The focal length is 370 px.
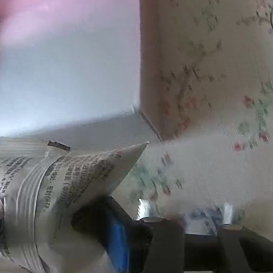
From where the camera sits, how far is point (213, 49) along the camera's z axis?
26.2cm

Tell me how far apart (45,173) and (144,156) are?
0.431 feet

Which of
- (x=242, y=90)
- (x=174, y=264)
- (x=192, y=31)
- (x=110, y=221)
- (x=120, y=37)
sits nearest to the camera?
(x=174, y=264)

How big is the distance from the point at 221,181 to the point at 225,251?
0.140 m

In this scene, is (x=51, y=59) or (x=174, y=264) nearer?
(x=174, y=264)

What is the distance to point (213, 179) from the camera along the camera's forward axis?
0.732ft

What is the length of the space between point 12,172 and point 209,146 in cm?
14.2

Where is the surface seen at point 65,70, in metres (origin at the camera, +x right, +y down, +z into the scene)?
(-0.060, -0.057, 0.312)

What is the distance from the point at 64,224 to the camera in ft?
0.395

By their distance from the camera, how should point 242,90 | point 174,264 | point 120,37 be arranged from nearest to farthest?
point 174,264 < point 242,90 < point 120,37

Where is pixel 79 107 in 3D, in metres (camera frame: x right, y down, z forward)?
(-0.045, -0.023, 0.289)

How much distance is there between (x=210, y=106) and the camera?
244 mm

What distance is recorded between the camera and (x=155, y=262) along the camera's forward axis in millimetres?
78

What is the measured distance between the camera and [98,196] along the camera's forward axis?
0.128 meters

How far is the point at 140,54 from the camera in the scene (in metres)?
0.227

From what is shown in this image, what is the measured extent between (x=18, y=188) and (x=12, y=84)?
239mm

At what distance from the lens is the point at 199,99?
250mm

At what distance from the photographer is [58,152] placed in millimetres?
133

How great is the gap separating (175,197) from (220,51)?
0.109m

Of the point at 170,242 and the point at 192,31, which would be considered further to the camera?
the point at 192,31

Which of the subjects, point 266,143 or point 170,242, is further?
point 266,143

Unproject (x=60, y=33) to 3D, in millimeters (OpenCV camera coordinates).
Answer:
(-71, -99, 337)

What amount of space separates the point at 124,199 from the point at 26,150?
0.382 feet
